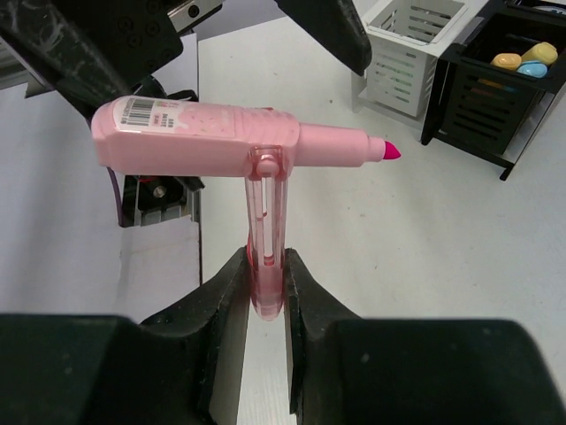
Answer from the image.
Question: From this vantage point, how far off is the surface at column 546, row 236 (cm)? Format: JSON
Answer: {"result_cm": 36.1}

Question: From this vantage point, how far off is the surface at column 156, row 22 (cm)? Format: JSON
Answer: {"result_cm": 16.0}

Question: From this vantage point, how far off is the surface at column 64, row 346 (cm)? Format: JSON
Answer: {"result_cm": 3.2}

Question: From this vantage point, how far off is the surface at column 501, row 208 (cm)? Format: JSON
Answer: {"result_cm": 38.6}

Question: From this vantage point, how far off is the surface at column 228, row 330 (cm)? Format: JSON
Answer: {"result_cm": 7.8}

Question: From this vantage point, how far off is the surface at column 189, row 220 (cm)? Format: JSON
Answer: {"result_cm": 46.0}

